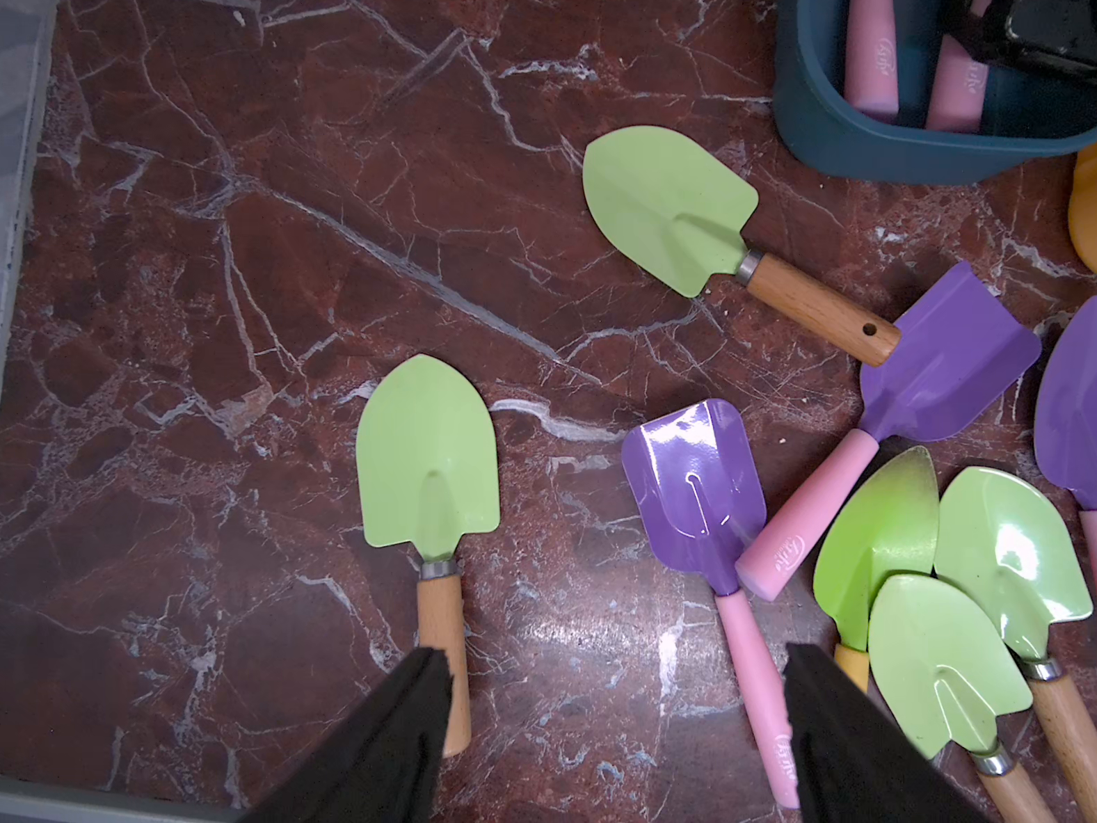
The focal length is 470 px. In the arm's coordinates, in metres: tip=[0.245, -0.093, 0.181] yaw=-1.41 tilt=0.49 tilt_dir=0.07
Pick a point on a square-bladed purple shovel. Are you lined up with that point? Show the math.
Square-bladed purple shovel: pixel (691, 489)
Going straight down, the gripper lands at: (599, 505)
Error right in the picture ≈ 0.049 m
Error up in the picture ≈ 0.012 m
Picture right, in the arm's axes = (cos(yaw), sin(yaw)) = (cos(-1.41), sin(-1.41)) = (0.160, -0.987)
Picture up, in the arm's axes = (-sin(yaw), cos(yaw)) = (0.987, 0.160)
Move = error right × picture right + error up × picture up = 0.049 × (0.160, -0.987) + 0.012 × (0.987, 0.160) = (0.020, -0.046) m
Target = tip + move = (0.245, -0.093) + (0.020, -0.046) = (0.265, -0.139) m
Length of the move = √(0.020² + (-0.046)²) = 0.050 m
Lined up (within 0.02 m)? 0.050 ≥ 0.02, so no
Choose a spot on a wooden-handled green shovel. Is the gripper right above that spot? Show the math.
Wooden-handled green shovel: pixel (427, 460)
Going straight down, the gripper lands at: (599, 505)
Error right in the picture ≈ -0.095 m
Error up in the picture ≈ 0.026 m
Picture right, in the arm's axes = (cos(yaw), sin(yaw)) = (cos(-1.41), sin(-1.41)) = (0.160, -0.987)
Picture up, in the arm's axes = (-sin(yaw), cos(yaw)) = (0.987, 0.160)
Move = error right × picture right + error up × picture up = -0.095 × (0.160, -0.987) + 0.026 × (0.987, 0.160) = (0.010, 0.098) m
Target = tip + move = (0.245, -0.093) + (0.010, 0.098) = (0.255, 0.005) m
Length of the move = √(0.010² + 0.098²) = 0.099 m
Lined up (within 0.02 m)? 0.099 ≥ 0.02, so no
